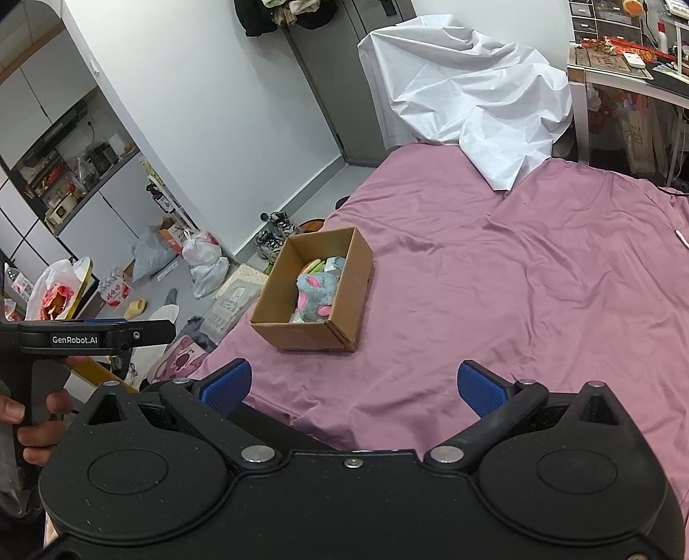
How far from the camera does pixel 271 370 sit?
1.730 feet

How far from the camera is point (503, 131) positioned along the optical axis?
696mm

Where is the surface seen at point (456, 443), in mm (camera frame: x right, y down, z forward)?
(22, 34, 60)

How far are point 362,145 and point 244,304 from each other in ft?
3.52

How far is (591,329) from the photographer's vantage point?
13.48 inches

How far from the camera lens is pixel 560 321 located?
369mm

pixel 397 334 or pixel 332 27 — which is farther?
pixel 332 27

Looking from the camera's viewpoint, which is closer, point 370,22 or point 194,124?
point 370,22

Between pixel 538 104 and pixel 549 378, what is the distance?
66.8 centimetres

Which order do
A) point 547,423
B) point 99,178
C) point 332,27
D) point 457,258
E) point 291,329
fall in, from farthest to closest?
point 99,178
point 332,27
point 457,258
point 291,329
point 547,423

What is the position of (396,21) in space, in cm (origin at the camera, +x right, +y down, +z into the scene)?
(17.0, -102.6, 94.1)

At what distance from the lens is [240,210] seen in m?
1.50

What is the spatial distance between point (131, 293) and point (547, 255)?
238.7cm

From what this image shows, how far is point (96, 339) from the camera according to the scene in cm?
14.0

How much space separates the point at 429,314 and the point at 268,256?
1.12m

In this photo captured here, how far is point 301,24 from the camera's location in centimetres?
106.0

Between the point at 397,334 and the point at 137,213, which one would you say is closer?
the point at 397,334

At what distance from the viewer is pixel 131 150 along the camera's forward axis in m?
1.86

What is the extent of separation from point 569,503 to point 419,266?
52.2 cm

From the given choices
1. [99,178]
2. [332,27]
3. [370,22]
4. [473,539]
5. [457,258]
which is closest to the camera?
[473,539]

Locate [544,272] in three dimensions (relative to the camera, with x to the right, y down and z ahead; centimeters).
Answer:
(29.3, -1.8, 43.1)

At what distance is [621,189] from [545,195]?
17.7 centimetres

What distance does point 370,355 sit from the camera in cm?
47.8
